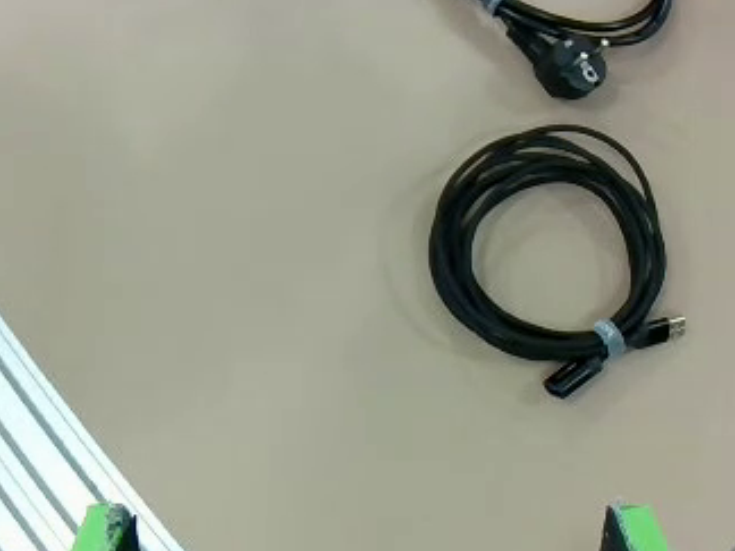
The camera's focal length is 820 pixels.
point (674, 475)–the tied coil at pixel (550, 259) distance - 0.143 m
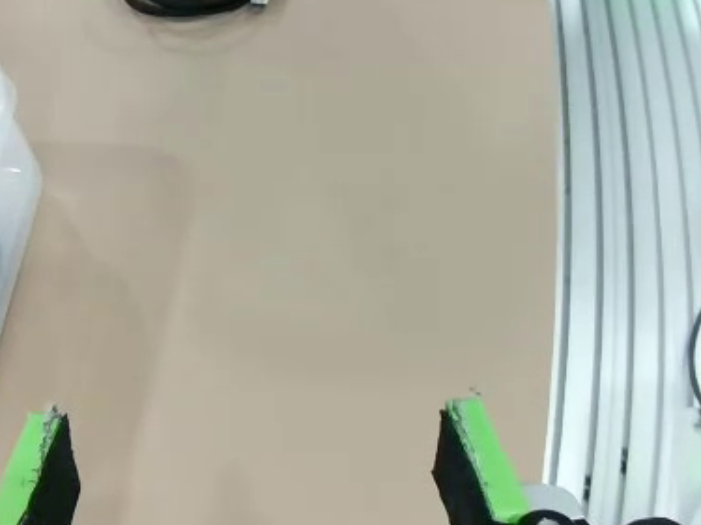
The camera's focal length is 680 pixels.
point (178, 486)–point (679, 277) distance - 0.457 m
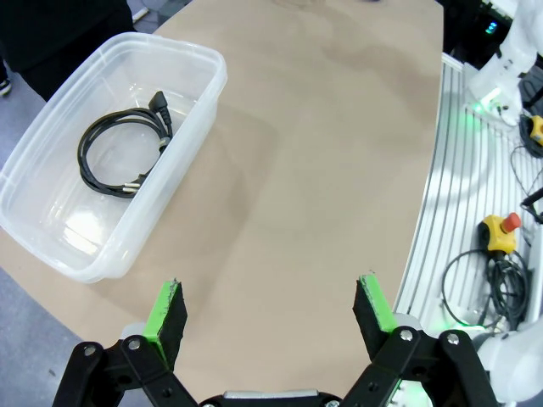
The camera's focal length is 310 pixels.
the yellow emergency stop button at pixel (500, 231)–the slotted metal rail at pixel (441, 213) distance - 0.150 m
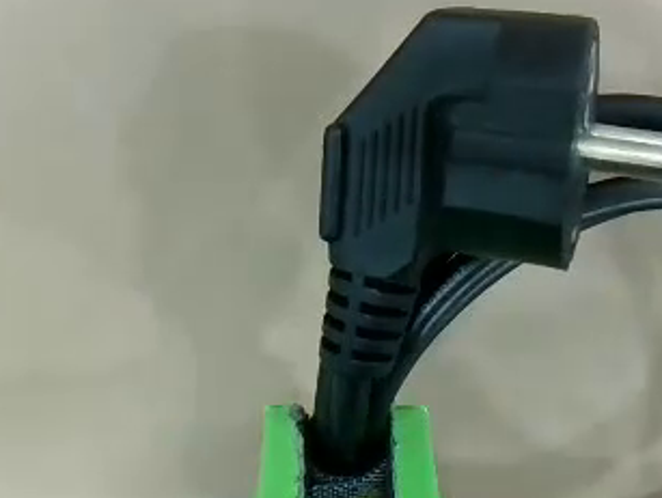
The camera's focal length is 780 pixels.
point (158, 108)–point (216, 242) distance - 0.032 m
